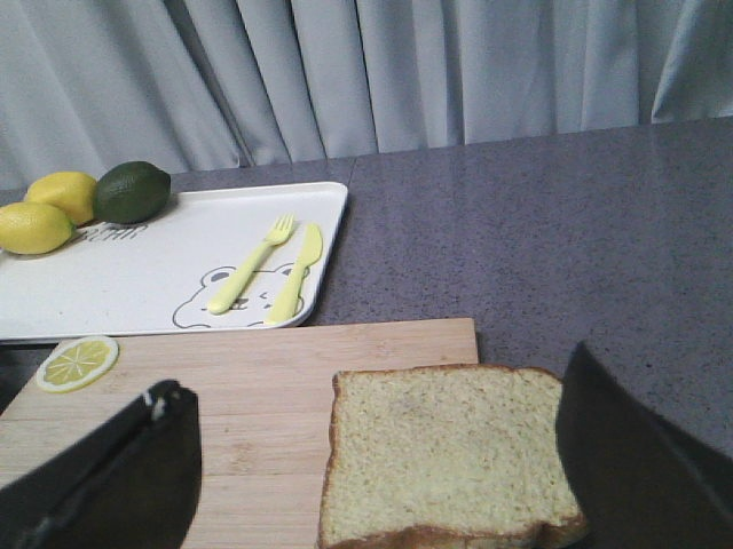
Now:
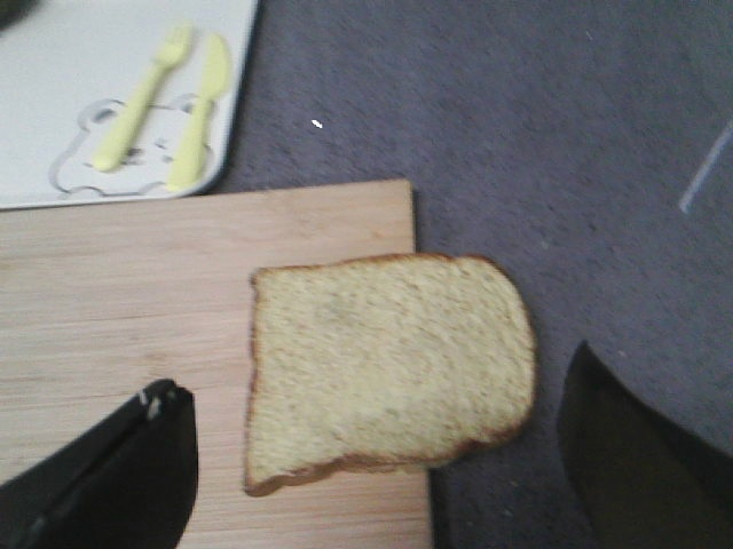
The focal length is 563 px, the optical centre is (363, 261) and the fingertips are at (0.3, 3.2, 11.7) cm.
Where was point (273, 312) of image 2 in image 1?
[351, 405]
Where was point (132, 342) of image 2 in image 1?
[223, 434]
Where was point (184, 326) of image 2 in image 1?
[271, 423]
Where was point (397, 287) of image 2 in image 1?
[465, 389]
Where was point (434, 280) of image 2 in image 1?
[498, 386]
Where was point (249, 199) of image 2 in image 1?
[333, 330]
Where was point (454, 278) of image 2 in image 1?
[517, 385]
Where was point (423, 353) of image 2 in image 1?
[490, 444]
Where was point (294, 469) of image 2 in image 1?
[367, 535]
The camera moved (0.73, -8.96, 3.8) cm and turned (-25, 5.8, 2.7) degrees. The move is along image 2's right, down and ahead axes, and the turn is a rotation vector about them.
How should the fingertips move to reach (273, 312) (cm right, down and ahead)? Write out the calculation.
In image 1: (351, 405)
Lens distortion: small
Without the rotation = (351, 405) rotated by (25, -5.8, -2.7) degrees = (294, 157)
Disparity in y = 157 - 312 = -155 px
Pixels from centre = 157 - 261 = -104 px
Depth = (focal length * move down - pixels from centre * move ahead) / disparity = (563 * (-8.96) - (-104) * 3.8) / (-155) = (-5044.48 - (-395.2)) / (-155) = -4649.28 / (-155) = 30.0 cm
Right of the camera = (x - centre x) * depth / focal length = (273 - 363) * 30.0 / 563 = -4.8 cm
Down from the camera = (y - centre y) * depth / focal length = (312 - 261) * 30.0 / 563 = 2.7 cm
Offset = (right, down, depth) - fingertips = (-4.8, 2.7, 30.0) - (0.3, 3.2, 11.7) = (-5.1, -0.5, 18.3) cm
Between the fingers? no
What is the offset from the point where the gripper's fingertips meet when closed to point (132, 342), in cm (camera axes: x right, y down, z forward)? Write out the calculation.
In image 1: (223, 434)
Lens distortion: small
Without the rotation = (223, 434) rotated by (25, -5.8, -2.7) degrees = (169, 192)
Disparity in y = 192 - 342 = -150 px
Pixels from centre = 192 - 261 = -69 px
Depth = (focal length * move down - pixels from centre * move ahead) / disparity = (563 * (-8.96) - (-69) * 3.8) / (-150) = (-5044.48 - (-262.2)) / (-150) = -4782.28 / (-150) = 31.9 cm
Right of the camera = (x - centre x) * depth / focal length = (132 - 363) * 31.9 / 563 = -13.1 cm
Down from the camera = (y - centre y) * depth / focal length = (342 - 261) * 31.9 / 563 = 4.6 cm
Offset = (right, down, depth) - fingertips = (-13.1, 4.6, 31.9) - (0.3, 3.2, 11.7) = (-13.4, 1.4, 20.2) cm
Between the fingers? no
